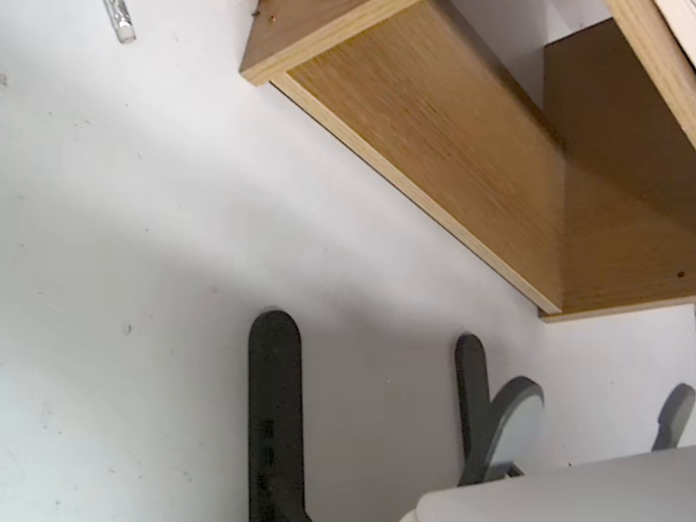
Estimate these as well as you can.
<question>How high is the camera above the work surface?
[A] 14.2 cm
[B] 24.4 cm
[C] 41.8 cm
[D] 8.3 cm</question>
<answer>B</answer>
